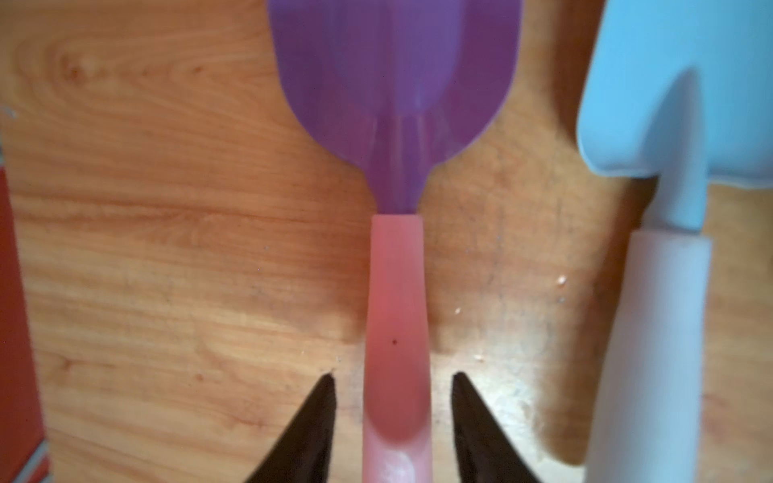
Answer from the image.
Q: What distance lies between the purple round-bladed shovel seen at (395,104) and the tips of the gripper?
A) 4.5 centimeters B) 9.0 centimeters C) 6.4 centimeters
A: B
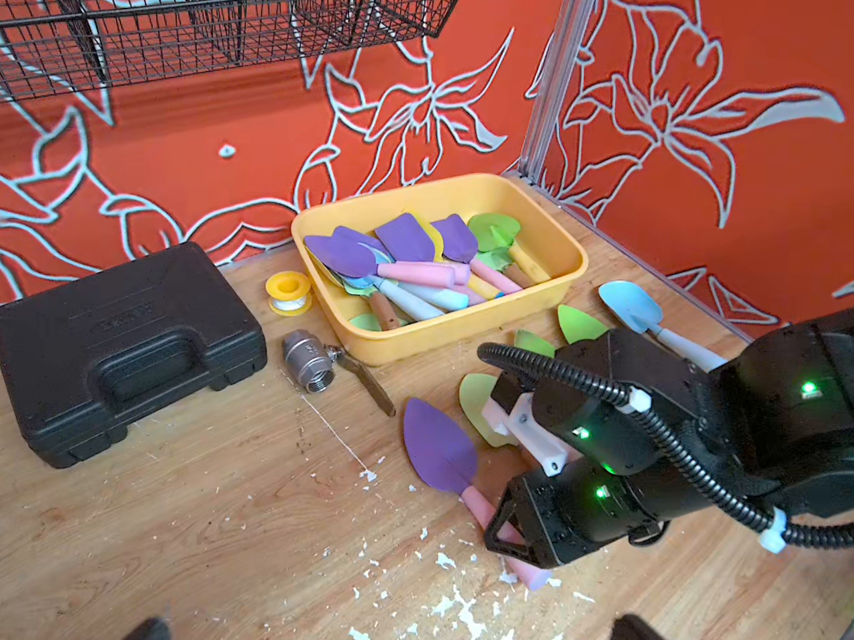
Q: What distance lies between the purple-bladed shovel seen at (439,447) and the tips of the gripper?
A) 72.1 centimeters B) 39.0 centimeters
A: B
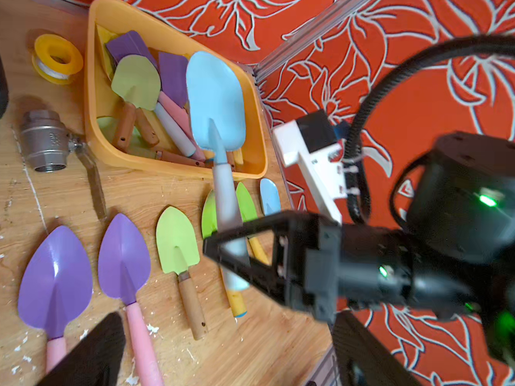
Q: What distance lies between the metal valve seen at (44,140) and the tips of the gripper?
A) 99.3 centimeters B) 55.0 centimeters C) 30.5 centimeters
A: C
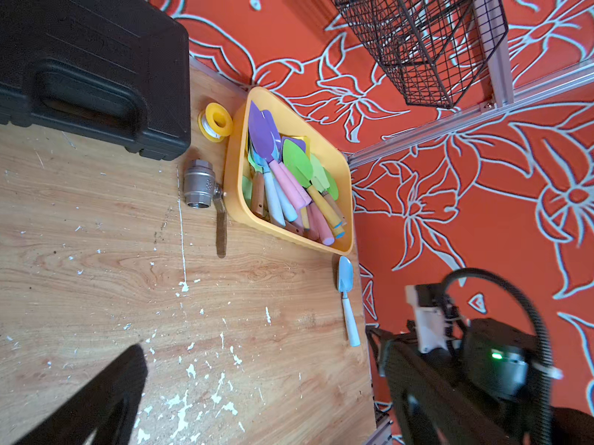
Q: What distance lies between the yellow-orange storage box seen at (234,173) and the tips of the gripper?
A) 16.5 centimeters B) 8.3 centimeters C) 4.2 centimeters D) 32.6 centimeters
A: D
